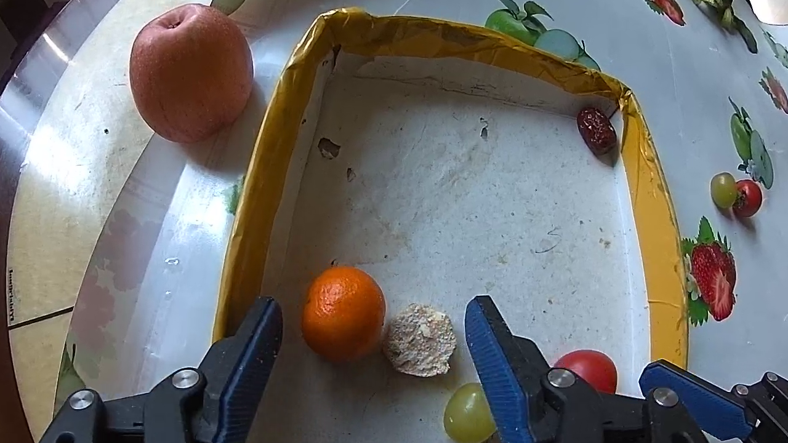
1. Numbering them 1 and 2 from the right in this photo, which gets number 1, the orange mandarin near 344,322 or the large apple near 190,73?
The orange mandarin
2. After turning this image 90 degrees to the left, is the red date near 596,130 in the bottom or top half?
Top
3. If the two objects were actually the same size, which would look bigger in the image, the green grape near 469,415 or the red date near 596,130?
The green grape
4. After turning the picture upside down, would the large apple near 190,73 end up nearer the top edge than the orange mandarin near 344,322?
No
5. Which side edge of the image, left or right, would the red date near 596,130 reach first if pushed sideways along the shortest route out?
Right
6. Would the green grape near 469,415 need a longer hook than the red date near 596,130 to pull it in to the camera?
No
